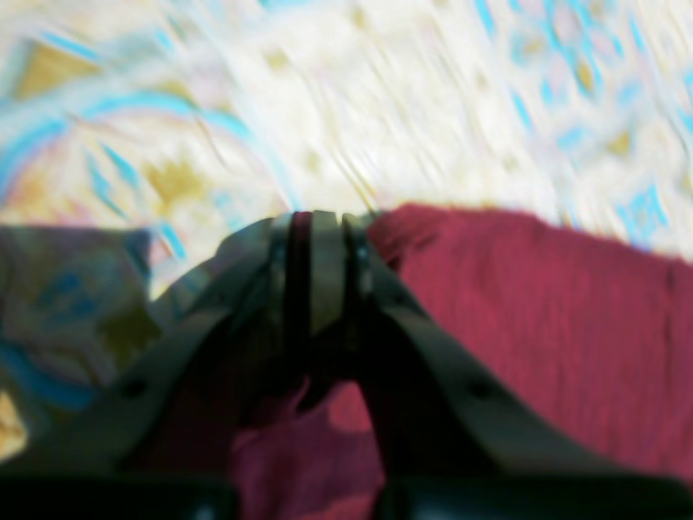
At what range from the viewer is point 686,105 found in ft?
0.626

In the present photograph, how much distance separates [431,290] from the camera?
0.130 metres

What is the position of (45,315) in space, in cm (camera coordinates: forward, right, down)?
(9.3, -7.7, 1.4)

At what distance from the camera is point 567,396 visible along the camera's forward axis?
15.6cm

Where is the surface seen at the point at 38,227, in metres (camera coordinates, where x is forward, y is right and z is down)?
(0.093, -0.078, -0.008)

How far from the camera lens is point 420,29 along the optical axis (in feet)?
0.452

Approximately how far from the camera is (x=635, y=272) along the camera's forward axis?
172mm

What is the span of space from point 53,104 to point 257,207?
58 mm

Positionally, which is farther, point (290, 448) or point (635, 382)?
point (635, 382)

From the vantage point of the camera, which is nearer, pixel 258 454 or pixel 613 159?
pixel 258 454

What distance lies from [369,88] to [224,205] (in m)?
0.061

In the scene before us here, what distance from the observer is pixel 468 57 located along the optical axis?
0.145m

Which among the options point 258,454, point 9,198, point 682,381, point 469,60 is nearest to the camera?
point 9,198

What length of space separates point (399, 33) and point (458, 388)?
4.71 inches

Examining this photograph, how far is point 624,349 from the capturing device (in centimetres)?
16.5

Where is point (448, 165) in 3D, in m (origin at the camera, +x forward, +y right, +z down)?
(0.141, 0.035, -0.033)

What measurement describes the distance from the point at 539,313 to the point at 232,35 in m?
0.139

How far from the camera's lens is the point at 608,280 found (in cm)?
16.4

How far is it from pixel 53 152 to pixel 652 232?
0.226 meters

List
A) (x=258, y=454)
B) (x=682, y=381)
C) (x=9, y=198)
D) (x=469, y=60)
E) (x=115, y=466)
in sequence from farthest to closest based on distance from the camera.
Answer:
(x=682, y=381) > (x=469, y=60) > (x=258, y=454) > (x=9, y=198) > (x=115, y=466)

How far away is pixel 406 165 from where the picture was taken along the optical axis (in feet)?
0.441

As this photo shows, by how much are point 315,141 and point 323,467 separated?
3.95 inches
